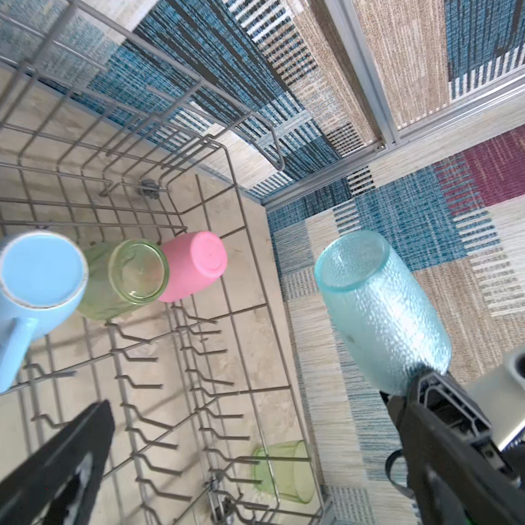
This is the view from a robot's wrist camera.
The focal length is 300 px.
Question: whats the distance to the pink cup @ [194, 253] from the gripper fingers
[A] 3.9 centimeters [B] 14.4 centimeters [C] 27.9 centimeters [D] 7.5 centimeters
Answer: C

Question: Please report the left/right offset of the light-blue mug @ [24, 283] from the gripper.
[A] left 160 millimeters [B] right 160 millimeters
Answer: A

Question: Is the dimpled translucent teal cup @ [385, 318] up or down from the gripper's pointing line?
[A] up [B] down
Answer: B

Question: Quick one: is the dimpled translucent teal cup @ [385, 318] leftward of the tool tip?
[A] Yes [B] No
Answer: B

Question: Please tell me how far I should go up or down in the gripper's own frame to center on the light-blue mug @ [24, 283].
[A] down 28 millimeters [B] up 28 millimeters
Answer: A

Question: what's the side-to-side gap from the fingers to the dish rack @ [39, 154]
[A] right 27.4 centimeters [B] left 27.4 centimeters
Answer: B

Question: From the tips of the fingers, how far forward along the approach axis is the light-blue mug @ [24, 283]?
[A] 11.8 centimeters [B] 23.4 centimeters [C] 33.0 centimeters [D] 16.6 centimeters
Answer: A

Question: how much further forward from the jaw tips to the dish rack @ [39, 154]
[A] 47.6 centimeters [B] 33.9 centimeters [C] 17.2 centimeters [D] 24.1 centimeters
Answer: B

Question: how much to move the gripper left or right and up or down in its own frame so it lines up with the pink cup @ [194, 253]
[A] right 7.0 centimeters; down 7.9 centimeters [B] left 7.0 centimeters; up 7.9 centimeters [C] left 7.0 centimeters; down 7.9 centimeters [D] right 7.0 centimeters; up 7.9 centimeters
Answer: C

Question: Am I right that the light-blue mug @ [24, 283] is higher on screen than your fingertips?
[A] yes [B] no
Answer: A

